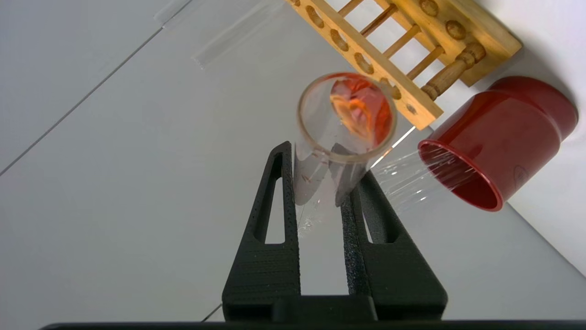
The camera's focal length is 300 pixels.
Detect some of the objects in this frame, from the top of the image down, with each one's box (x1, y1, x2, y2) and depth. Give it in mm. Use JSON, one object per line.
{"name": "wooden rack", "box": [288, 0, 522, 129], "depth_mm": 238}
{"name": "clear plastic stick", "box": [192, 0, 285, 69], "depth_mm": 476}
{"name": "red ceramic cup", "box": [418, 77, 578, 211], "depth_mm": 221}

